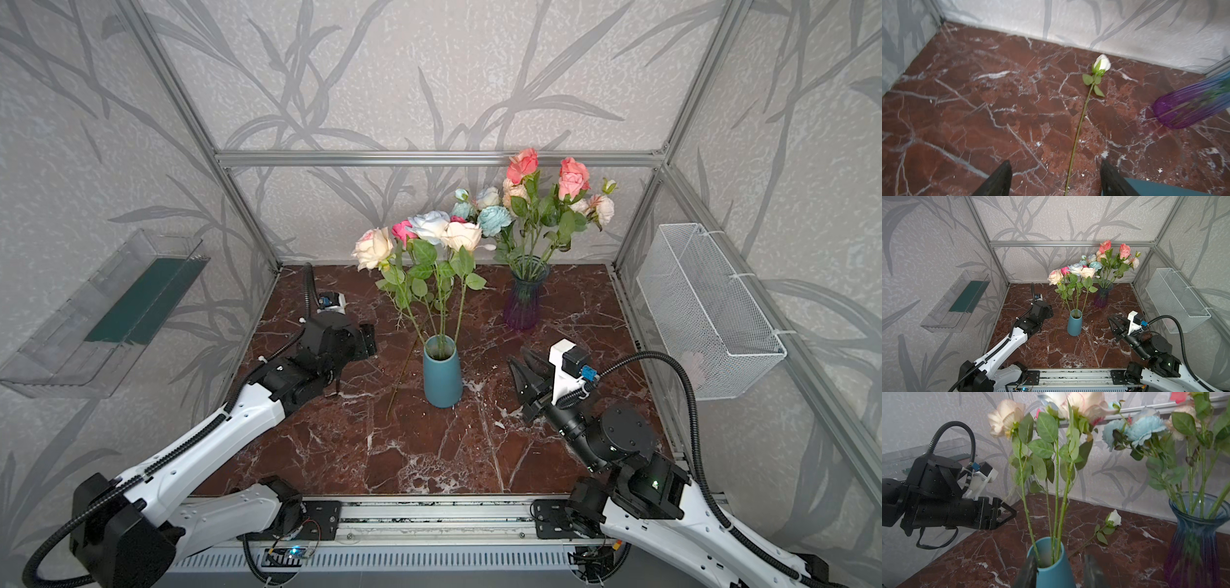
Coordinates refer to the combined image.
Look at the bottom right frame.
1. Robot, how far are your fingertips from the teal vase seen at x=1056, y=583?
8.8 inches
